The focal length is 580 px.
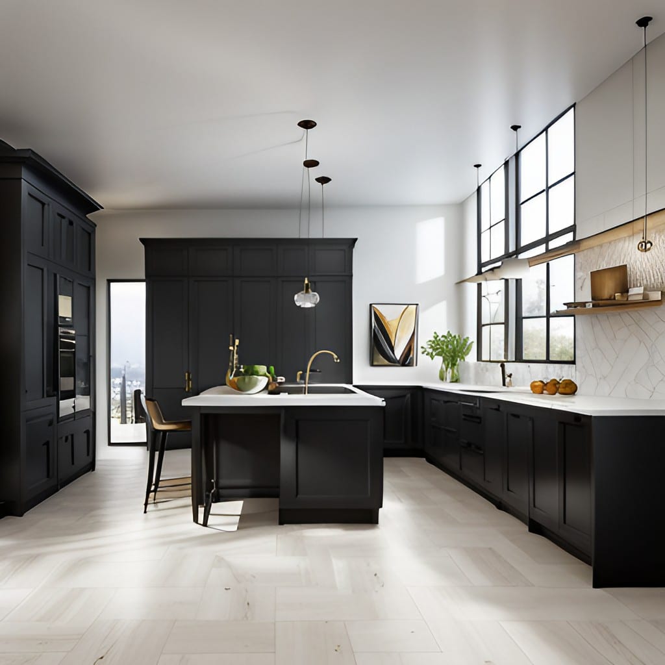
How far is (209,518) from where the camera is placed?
403cm

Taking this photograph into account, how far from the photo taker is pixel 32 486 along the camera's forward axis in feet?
14.3

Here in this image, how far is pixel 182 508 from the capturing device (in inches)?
171

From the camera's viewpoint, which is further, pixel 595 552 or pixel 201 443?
pixel 201 443

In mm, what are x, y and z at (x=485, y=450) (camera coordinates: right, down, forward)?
(1210, 933, 4559)

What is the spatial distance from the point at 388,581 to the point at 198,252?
500cm

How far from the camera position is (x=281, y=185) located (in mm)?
6355

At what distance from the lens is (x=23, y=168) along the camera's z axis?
4242 millimetres

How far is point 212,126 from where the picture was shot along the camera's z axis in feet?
15.3

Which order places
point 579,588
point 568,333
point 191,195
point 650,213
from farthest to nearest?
point 191,195 > point 568,333 > point 650,213 > point 579,588

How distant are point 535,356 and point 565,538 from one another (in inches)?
86.5

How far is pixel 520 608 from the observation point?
8.47ft

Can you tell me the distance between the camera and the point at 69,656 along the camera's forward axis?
7.13 feet

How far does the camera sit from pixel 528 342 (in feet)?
17.5

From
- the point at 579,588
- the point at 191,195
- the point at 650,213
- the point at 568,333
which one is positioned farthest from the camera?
the point at 191,195

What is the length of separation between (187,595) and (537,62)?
12.2ft

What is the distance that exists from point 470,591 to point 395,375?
14.8ft

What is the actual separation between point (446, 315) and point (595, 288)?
11.2 ft

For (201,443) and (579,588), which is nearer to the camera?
(579,588)

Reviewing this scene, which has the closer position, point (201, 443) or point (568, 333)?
point (201, 443)

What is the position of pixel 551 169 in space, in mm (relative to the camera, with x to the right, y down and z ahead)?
(1853, -1385, 4883)

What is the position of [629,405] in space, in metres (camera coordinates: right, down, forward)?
(1.60, 0.39, 3.10)

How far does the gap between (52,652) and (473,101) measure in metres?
4.16
